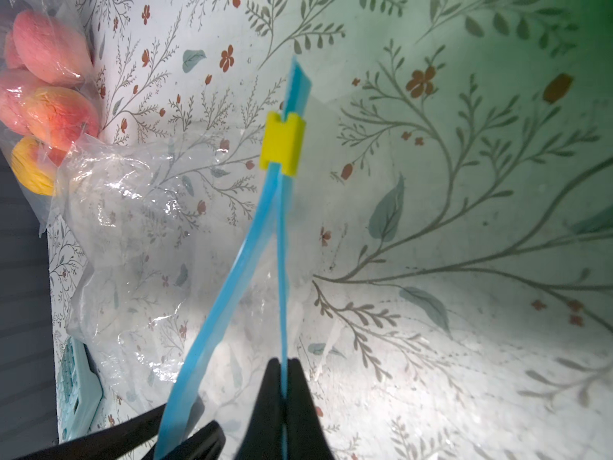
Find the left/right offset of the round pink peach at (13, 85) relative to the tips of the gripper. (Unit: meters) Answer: 0.317 m to the left
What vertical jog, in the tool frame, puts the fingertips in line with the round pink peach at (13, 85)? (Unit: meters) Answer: 0.091 m up
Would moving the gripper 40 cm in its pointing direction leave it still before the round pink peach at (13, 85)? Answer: No
